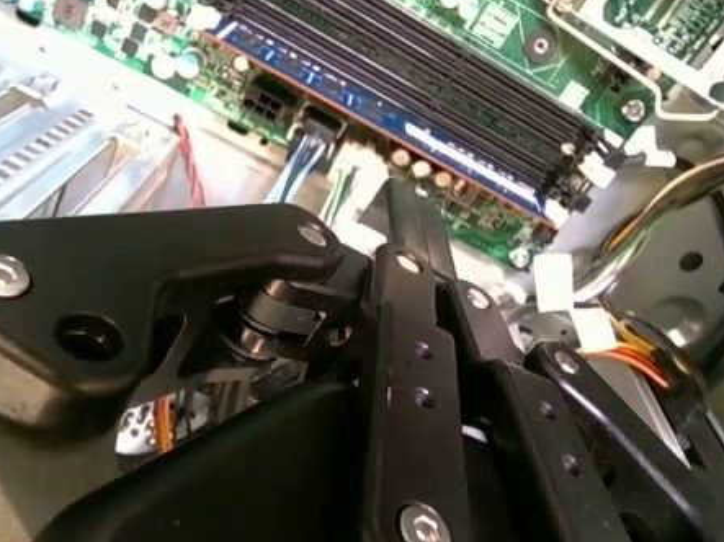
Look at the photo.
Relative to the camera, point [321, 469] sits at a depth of seventy-five millimetres.
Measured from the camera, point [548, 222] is two hundred thirty millimetres away.
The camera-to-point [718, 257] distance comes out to two hundred seventy-six millimetres.
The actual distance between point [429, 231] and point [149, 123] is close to one hundred fifty-one millimetres.
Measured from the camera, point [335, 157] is two hundred thirty-one millimetres away.
